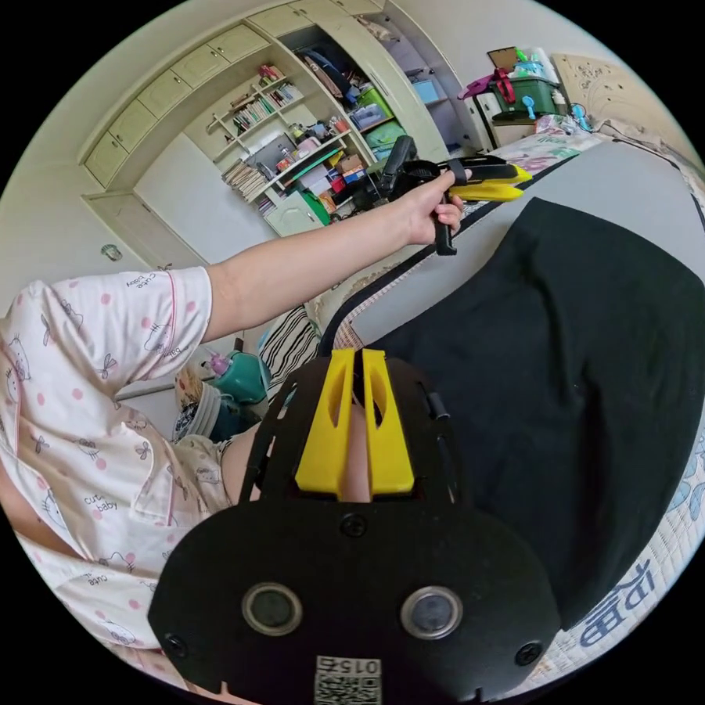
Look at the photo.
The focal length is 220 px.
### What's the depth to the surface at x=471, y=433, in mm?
188 mm

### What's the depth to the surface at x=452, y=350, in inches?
9.5 in

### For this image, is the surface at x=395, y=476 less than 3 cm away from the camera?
no

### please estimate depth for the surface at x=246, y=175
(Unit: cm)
160.6 cm

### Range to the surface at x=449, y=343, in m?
0.249 m

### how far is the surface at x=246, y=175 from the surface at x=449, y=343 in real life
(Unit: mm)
2464 mm

